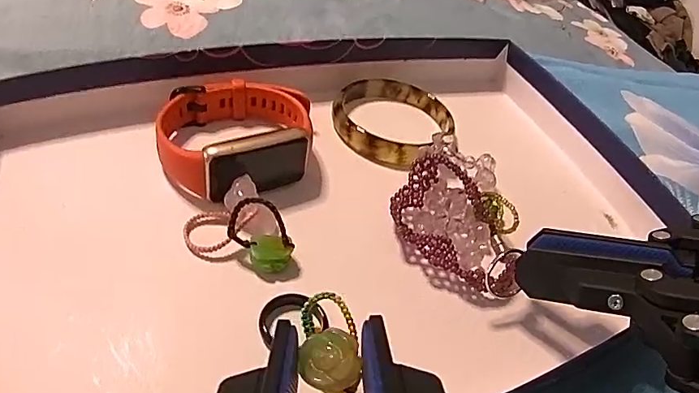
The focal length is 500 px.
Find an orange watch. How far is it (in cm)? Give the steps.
Position in the image: (273, 157)
Endpoints: (157, 151), (312, 127)
Apparent span = √((312 − 157)² + (151 − 127)²) = 157 px
True span ≈ 6.1 cm
Distance = focal length × true span ÷ apparent span = 500 × 6.1 ÷ 157 = 19.4 cm
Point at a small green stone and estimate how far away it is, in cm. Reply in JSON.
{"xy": [269, 256], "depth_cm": 16.9}
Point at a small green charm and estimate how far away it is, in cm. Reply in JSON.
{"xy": [327, 355], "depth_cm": 12.2}
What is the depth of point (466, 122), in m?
0.26
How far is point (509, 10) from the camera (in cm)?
66.1
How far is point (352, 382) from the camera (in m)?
0.12
